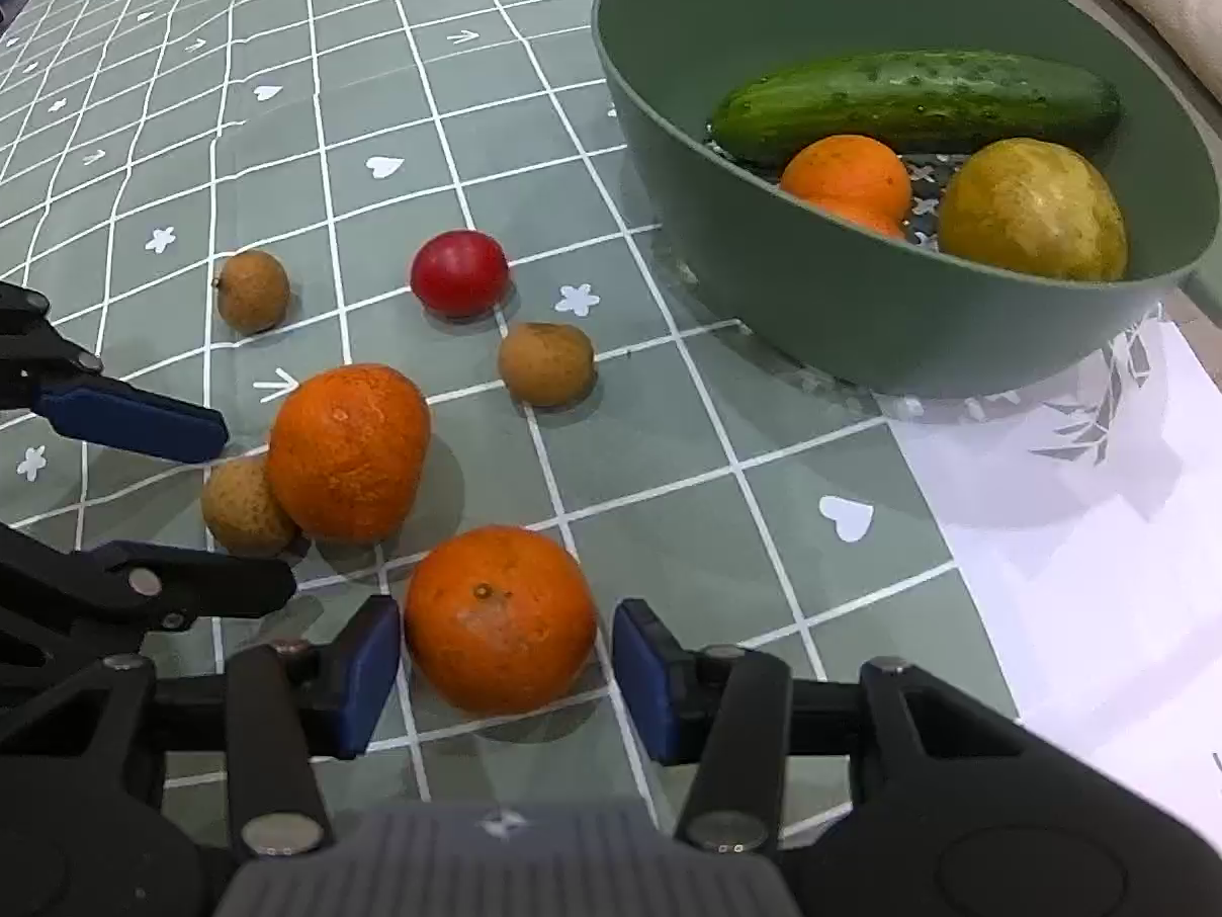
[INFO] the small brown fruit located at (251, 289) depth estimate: 23.3 centimeters
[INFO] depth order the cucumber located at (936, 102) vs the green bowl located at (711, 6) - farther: the green bowl
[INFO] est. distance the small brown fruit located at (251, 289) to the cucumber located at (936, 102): 23.3 centimeters
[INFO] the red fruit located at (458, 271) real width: 3.0 centimeters
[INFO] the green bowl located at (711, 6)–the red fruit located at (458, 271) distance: 13.6 centimeters
